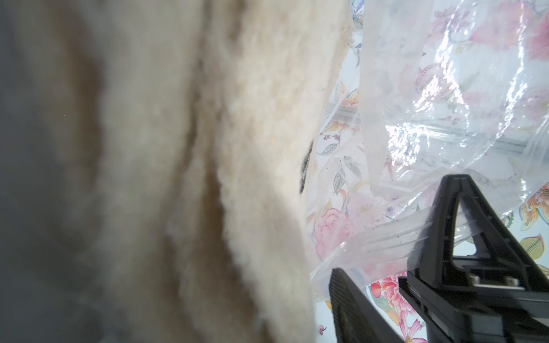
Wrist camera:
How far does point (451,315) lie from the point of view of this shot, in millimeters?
About 118 mm
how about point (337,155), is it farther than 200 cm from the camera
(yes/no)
No
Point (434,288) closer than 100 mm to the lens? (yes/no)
No
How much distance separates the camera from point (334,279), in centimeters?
About 8.7 cm
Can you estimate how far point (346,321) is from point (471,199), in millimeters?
About 140 mm
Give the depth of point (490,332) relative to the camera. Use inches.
About 4.1 in
